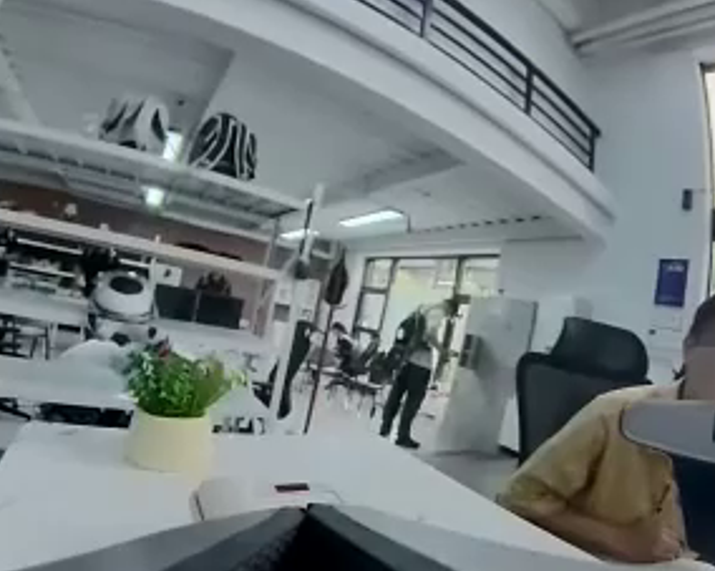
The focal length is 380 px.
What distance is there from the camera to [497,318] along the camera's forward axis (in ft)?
13.375

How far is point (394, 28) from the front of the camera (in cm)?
209.6

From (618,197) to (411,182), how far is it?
7.321 feet

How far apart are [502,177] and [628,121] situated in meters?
2.183

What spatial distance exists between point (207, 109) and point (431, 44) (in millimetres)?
1782

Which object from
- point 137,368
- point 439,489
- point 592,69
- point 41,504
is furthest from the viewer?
point 592,69

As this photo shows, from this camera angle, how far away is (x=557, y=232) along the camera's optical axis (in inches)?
161.19

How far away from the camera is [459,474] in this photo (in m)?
3.171

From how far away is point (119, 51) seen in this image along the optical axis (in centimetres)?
223.0

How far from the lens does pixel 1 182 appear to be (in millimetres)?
4396

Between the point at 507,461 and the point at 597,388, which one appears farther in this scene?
the point at 507,461

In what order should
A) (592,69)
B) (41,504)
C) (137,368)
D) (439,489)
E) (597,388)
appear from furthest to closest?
(592,69) > (597,388) > (439,489) > (137,368) > (41,504)

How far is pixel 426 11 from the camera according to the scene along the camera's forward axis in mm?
2574

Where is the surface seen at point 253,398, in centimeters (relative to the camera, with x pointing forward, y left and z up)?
(214.0, 61.7, -67.9)

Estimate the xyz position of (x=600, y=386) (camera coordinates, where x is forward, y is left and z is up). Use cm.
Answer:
(110.6, -78.1, -30.7)

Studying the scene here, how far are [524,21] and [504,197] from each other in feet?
6.149

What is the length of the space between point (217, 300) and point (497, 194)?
2.991 meters

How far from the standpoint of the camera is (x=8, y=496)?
264mm

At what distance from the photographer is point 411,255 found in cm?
577.0

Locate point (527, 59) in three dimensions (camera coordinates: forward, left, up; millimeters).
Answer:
(3176, -1600, 2086)

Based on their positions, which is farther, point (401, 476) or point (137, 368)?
point (401, 476)

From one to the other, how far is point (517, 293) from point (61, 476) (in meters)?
4.641

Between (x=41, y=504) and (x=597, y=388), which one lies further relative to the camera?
(x=597, y=388)
